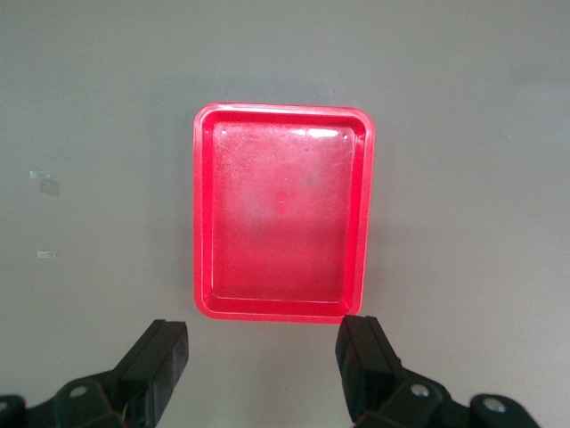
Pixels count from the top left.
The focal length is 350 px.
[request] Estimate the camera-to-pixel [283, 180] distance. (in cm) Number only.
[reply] 54.0
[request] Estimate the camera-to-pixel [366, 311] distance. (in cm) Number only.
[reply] 57.4
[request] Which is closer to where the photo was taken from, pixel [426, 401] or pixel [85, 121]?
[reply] pixel [426, 401]
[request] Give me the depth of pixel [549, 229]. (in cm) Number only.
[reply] 54.8
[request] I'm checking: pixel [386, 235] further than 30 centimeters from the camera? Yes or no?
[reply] yes
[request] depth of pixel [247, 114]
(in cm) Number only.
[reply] 50.8
